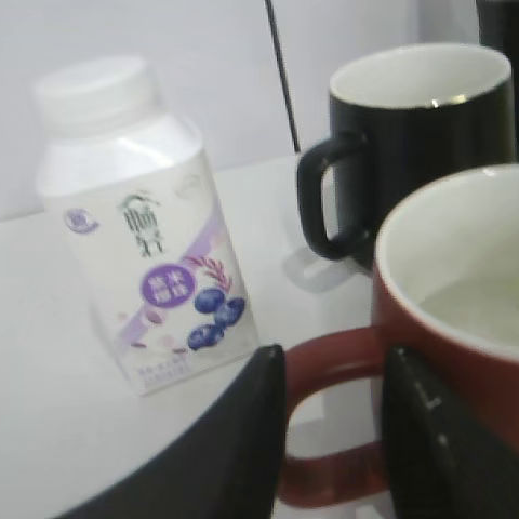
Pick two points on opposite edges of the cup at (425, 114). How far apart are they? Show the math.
Real size ~ 11.4 cm
Endpoints: (298, 209), (505, 56)
Size in the image = sqrt((505 - 298)**2 + (209 - 56)**2) = 257 px
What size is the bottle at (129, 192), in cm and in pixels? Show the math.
Real size ~ 12.3 cm
Endpoints: (80, 63), (198, 371)
Size in the image = sqrt((198 - 80)**2 + (371 - 63)**2) = 330 px
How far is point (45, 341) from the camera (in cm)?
25.4
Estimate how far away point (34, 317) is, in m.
0.271
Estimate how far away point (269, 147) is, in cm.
38.6
